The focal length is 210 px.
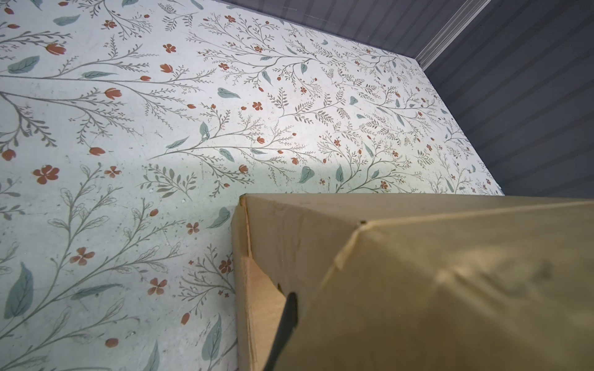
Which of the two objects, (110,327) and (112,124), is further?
(112,124)

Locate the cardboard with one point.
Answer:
(418,273)

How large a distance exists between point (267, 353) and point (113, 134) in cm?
25.4

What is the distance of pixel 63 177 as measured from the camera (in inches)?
7.43

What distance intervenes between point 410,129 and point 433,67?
0.42 meters

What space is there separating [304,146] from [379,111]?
236 mm

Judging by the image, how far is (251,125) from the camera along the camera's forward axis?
301mm

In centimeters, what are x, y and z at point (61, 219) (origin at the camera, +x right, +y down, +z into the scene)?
(-20.0, 2.7, 17.6)

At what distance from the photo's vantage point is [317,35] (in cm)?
48.9

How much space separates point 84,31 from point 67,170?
0.600 feet

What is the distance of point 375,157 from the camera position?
0.38 meters

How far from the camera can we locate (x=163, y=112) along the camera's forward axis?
0.25 meters

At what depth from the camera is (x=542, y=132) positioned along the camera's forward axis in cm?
51.9

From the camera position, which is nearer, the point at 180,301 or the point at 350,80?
the point at 180,301

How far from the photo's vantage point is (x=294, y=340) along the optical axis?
6.7 cm

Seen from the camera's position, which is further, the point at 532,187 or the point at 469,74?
the point at 469,74

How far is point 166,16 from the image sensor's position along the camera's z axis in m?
0.32

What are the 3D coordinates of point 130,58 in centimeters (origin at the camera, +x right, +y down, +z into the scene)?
(-21.4, -15.2, 26.7)
